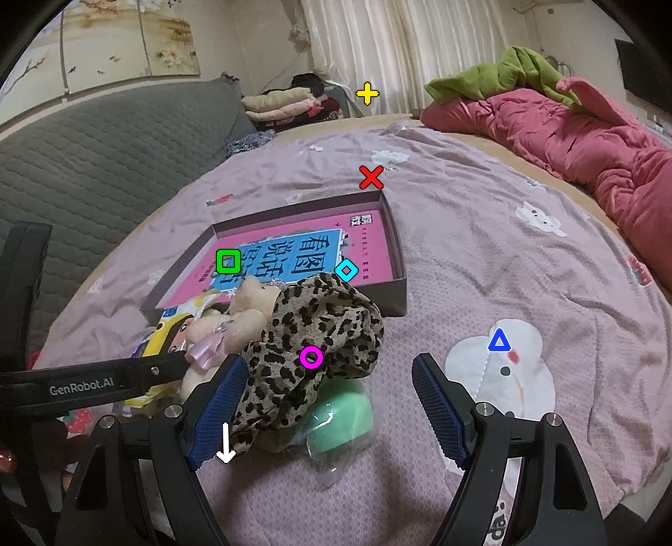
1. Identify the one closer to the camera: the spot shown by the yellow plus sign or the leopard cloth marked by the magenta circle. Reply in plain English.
When the spot shown by the yellow plus sign and the leopard cloth marked by the magenta circle are compared by distance to the camera, the closer is the leopard cloth marked by the magenta circle.
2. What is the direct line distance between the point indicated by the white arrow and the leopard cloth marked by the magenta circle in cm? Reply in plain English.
Going straight from the point indicated by the white arrow to the leopard cloth marked by the magenta circle covers 11.2 cm.
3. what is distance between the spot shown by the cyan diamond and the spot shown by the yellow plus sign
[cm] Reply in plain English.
The straight-line distance between the spot shown by the cyan diamond and the spot shown by the yellow plus sign is 272.9 cm.
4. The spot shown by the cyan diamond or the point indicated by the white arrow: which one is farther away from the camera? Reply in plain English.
Between the spot shown by the cyan diamond and the point indicated by the white arrow, the more distant from the lens is the spot shown by the cyan diamond.
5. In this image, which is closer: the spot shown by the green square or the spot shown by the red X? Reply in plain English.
In the depth comparison of the spot shown by the green square and the spot shown by the red X, the closer one is the spot shown by the green square.
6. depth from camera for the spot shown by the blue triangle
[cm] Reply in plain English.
The estimated depth of the spot shown by the blue triangle from the camera is 16.9 cm.
